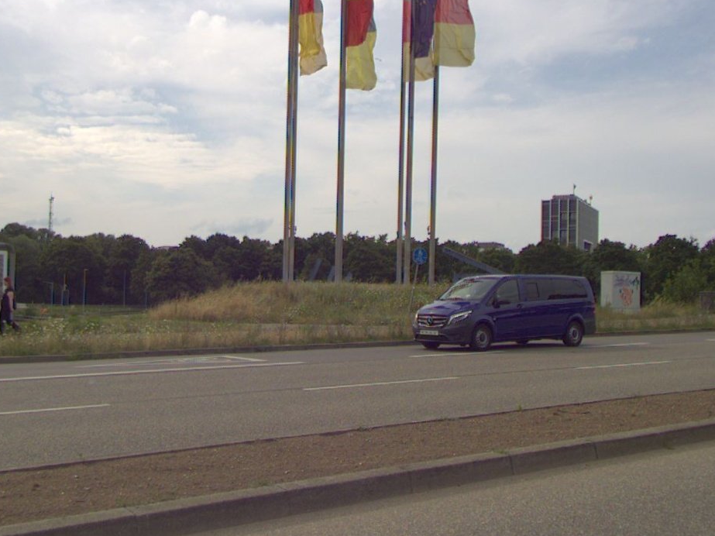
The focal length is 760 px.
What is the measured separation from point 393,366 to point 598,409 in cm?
569

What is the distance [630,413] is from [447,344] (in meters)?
11.2

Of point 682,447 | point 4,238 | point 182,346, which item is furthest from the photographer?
point 4,238

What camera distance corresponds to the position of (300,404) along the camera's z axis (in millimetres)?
9062

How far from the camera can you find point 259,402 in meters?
9.08

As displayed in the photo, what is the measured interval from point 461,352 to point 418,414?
28.3 ft

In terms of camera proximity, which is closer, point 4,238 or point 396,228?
point 396,228

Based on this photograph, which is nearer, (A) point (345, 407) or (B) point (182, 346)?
(A) point (345, 407)

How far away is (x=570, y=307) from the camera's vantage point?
21.5 meters

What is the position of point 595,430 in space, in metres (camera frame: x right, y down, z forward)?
(2.00, 1.34, 7.00)

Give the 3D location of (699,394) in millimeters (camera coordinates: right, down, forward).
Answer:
(3735, 1356, 9251)

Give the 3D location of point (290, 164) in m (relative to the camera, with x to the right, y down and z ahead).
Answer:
(-3.90, -5.72, 43.75)

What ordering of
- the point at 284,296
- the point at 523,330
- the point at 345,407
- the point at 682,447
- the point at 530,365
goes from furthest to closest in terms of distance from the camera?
the point at 284,296, the point at 523,330, the point at 530,365, the point at 345,407, the point at 682,447

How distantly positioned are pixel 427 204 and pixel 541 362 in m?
27.8

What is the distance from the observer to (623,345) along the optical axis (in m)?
19.1

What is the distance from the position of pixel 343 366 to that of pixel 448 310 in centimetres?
688

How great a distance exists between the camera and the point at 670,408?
8248mm

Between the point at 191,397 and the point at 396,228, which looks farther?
the point at 396,228

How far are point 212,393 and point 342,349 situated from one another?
7559mm

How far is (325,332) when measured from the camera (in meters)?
20.6

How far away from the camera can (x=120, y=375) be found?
1160 centimetres

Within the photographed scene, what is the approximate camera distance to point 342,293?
34930 mm

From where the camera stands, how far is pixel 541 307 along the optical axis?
20.7 m
